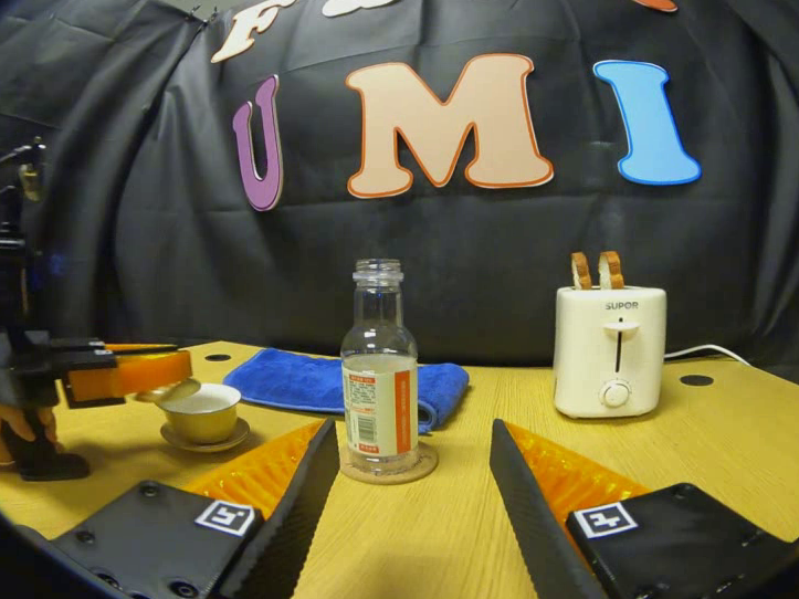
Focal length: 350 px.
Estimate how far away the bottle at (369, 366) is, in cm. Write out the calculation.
Physical span ≈ 5.8 cm
Endpoints: (343, 367), (417, 366)
Span in the image = √((417 − 343)² + (367 − 366)²) = 74 px
Distance from the camera = focal length × physical span ÷ span in the image = 350 × 5.8 ÷ 74 = 27.4 cm
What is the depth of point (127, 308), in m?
0.748
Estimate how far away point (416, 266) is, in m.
0.606
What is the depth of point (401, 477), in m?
0.249
